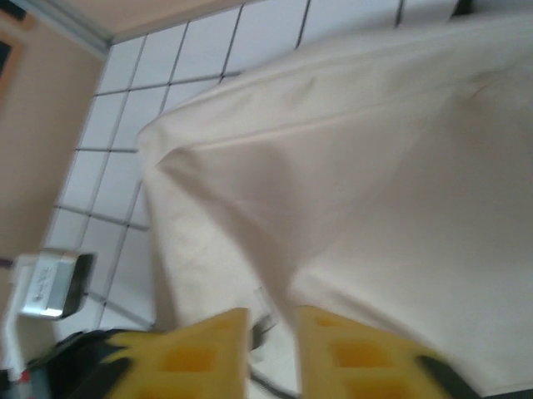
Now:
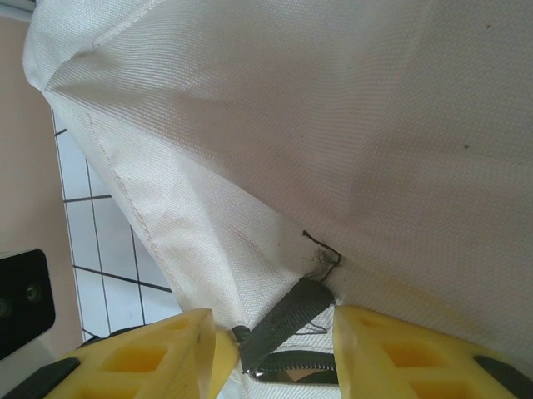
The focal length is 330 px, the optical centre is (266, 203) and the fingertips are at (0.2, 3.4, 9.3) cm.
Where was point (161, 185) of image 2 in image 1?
[196, 243]
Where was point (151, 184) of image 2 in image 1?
[190, 240]
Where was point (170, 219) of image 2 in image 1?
[195, 263]
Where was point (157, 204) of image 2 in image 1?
[190, 252]
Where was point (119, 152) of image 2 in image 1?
[180, 215]
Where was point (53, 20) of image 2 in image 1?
[169, 123]
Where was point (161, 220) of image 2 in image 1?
[189, 262]
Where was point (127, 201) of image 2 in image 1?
[171, 243]
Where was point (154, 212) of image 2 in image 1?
[186, 256]
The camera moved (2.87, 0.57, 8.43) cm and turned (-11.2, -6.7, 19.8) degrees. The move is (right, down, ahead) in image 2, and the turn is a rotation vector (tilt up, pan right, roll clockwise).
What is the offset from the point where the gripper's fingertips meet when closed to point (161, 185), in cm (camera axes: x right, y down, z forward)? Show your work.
Same point in image 1: (196, 243)
Lens distortion: small
Corrected for the turn = (196, 243) rotated by (11.2, 6.7, -19.8) degrees = (242, 194)
Shift in x = 242 - 161 = 81 px
Pixels from centre = 242 - 266 = -24 px
Depth = (focal length · move right - pixels from centre · move ahead) / shift = (330 · 2.87 - (-24) · 8.43) / 81 = (947.1 - (-202.32)) / 81 = 1149.42 / 81 = 14.2 cm
Right of the camera = (x - centre x) · depth / focal length = (161 - 266) · 14.2 / 330 = -4.5 cm
Down from the camera = (y - centre y) · depth / focal length = (185 - 203) · 14.2 / 330 = -0.8 cm
Offset = (right, down, depth) - fingertips = (-4.5, -0.8, 14.2) - (0.2, 3.4, 9.3) = (-4.7, -4.2, 4.9) cm
Is that point where the fingertips would close? no
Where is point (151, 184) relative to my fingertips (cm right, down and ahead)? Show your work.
Same point in image 1: (190, 240)
Lens distortion: small
Corrected for the turn = (190, 240) rotated by (11.2, 6.7, -19.8) degrees = (235, 193)
Shift in x = 235 - 151 = 84 px
Pixels from centre = 235 - 266 = -31 px
Depth = (focal length · move right - pixels from centre · move ahead) / shift = (330 · 2.87 - (-31) · 8.43) / 84 = (947.1 - (-261.33)) / 84 = 1208.43 / 84 = 14.4 cm
Right of the camera = (x - centre x) · depth / focal length = (151 - 266) · 14.4 / 330 = -5.0 cm
Down from the camera = (y - centre y) · depth / focal length = (184 - 203) · 14.4 / 330 = -0.8 cm
Offset = (right, down, depth) - fingertips = (-5.0, -0.8, 14.4) - (0.2, 3.4, 9.3) = (-5.2, -4.2, 5.1) cm
Is that point where the fingertips would close? no
